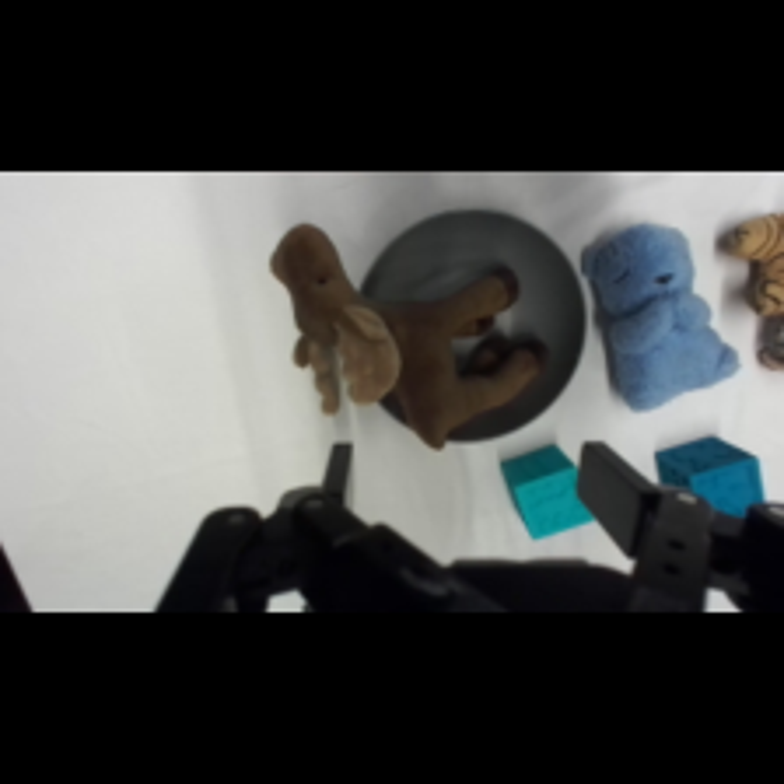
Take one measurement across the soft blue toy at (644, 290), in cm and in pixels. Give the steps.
Real span ≈ 12.8 cm
Edge pixels: (622, 236), (684, 389)
Span in pixels = √((684 − 622)² + (389 − 236)²) = 165 px
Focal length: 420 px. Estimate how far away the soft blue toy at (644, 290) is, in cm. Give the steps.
Distance from the camera = focal length × real span ÷ span in pixels = 420 × 12.8 ÷ 165 = 32.6 cm
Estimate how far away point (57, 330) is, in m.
0.382
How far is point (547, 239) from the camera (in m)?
0.295
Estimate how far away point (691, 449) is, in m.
0.384
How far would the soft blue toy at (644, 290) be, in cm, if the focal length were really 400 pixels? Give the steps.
Distance from the camera = focal length × real span ÷ span in pixels = 400 × 12.8 ÷ 165 = 31.0 cm
